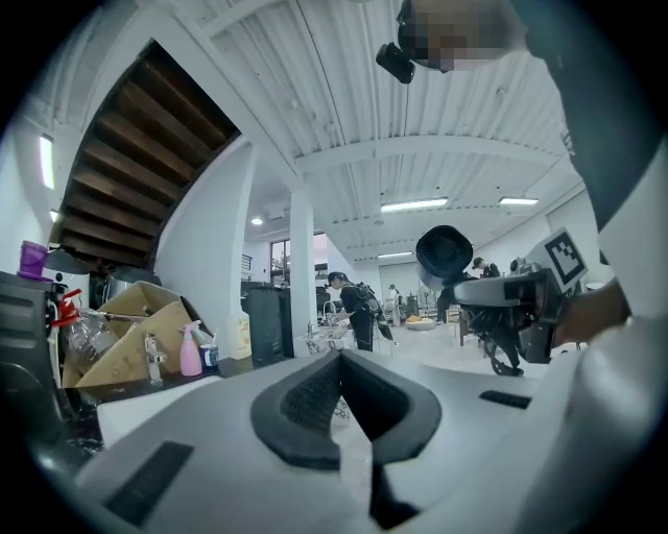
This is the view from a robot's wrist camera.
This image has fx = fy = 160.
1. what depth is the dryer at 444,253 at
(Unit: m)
0.197
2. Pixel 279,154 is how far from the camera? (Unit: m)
1.402
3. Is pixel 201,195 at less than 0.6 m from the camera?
No.
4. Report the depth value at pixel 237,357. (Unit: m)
0.625
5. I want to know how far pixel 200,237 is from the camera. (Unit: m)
1.168
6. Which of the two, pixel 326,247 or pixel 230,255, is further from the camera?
pixel 326,247
